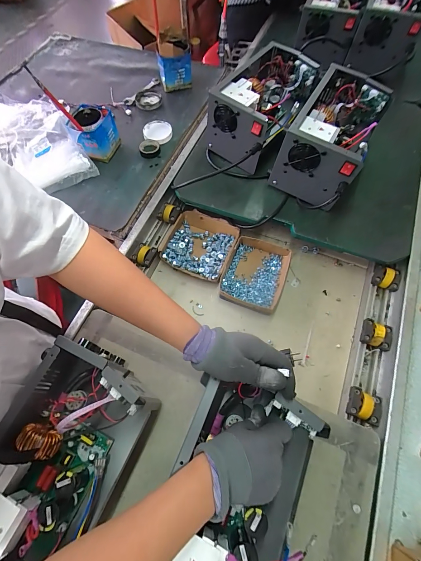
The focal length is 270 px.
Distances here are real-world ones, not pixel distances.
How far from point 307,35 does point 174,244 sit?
0.810m

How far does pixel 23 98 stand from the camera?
36.11 inches

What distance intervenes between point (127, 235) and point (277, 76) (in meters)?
0.576

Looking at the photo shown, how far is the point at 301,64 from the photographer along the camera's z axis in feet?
2.348

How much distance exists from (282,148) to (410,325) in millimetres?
456

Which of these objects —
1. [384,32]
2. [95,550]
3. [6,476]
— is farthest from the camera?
[384,32]

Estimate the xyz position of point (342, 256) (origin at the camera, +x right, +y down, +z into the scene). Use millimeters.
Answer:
(340, -62, 730)

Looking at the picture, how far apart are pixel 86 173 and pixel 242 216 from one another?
1.465ft

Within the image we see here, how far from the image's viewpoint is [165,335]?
36.7 centimetres

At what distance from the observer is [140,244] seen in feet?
2.239

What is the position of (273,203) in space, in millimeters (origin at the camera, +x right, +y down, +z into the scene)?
(157, -193, 694)

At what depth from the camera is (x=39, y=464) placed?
0.390m

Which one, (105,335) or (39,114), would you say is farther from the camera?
(39,114)

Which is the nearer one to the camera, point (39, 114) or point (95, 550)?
point (95, 550)

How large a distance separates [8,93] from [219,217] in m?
0.899

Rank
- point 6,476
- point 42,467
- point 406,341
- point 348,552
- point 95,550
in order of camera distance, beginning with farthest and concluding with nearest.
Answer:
point 406,341, point 348,552, point 42,467, point 6,476, point 95,550

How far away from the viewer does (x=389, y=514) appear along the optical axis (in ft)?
1.482

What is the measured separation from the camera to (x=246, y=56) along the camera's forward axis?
986 millimetres

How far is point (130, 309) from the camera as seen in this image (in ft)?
1.149

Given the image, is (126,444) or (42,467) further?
(126,444)

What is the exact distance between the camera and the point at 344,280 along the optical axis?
27.74 inches

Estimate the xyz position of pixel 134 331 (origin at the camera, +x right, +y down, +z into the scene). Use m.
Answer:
(-0.161, 0.106, 0.570)

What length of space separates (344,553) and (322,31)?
49.73 inches
